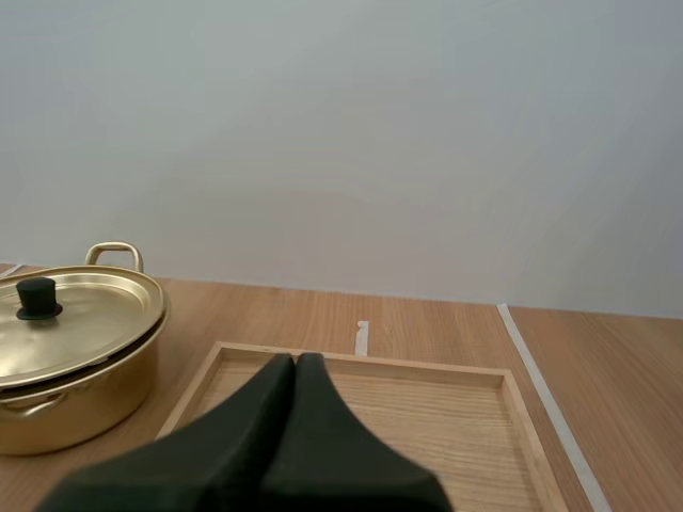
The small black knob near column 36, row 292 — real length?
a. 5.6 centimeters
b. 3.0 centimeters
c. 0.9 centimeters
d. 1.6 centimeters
b
